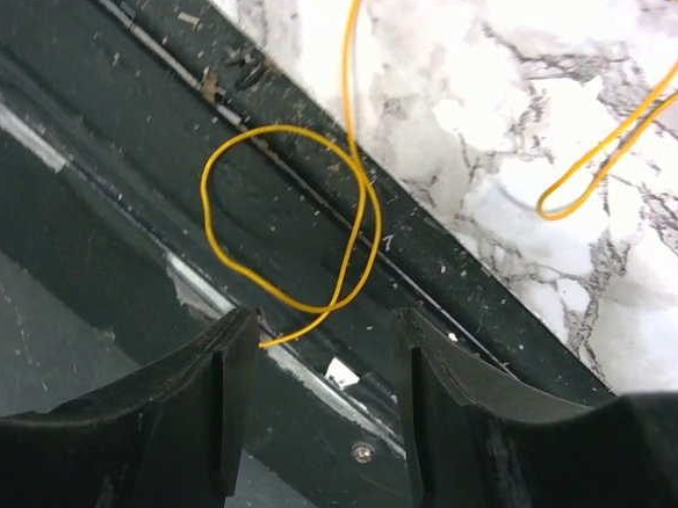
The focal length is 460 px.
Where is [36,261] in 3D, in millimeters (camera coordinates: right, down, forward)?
(-146, 4, 219)

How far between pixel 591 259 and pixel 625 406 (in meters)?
0.17

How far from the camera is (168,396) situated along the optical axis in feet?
0.25

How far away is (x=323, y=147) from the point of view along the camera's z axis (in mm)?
187

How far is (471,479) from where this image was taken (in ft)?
0.21

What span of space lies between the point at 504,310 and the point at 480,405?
0.13 m

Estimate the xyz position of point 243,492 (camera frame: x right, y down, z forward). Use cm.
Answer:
(-5.2, 13.0, 24.4)

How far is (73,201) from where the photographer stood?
0.676ft

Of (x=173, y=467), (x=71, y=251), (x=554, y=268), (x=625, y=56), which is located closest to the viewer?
(x=173, y=467)

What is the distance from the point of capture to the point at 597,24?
0.513ft

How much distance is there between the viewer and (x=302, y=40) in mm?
172

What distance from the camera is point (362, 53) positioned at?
0.560 feet

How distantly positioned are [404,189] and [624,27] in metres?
0.09

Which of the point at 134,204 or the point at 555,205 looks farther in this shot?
the point at 134,204

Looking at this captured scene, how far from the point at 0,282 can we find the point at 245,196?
0.14 m

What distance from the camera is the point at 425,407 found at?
0.321ft

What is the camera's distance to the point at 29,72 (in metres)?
0.19

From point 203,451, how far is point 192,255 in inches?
5.01

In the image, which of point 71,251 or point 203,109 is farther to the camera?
point 71,251

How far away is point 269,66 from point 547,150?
4.41 inches

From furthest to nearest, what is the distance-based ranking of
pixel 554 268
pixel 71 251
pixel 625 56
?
pixel 71 251
pixel 554 268
pixel 625 56

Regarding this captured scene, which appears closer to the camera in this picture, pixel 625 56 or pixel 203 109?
pixel 625 56

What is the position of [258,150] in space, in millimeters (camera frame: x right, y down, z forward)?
(-34, -43, 191)
